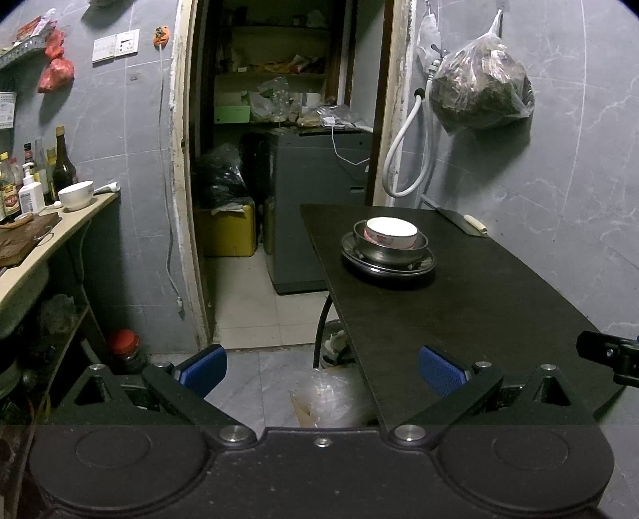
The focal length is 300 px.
Are the camera and the counter at pixel [72, 222] separated by more than 30 cm? Answer yes or no. Answer: yes
Tell me the distance from the camera to the spot at pixel [151, 205]. (in cm) Reply in plain English. Answer: The camera is 85.3 cm from the spot at pixel [151, 205].
how far between the counter at pixel [72, 222] and the spot at pixel [255, 255]
(in cm) Reply in plain English. Answer: 141.8 cm
Checking: how far is the spot at pixel [261, 59] from my camera right now in cm? Reply in plain English. Answer: I'd say 162.5 cm.
Say the depth of the spot at pixel [443, 106]. (in cm) Reply in plain English. Answer: Roughly 59.1 cm.
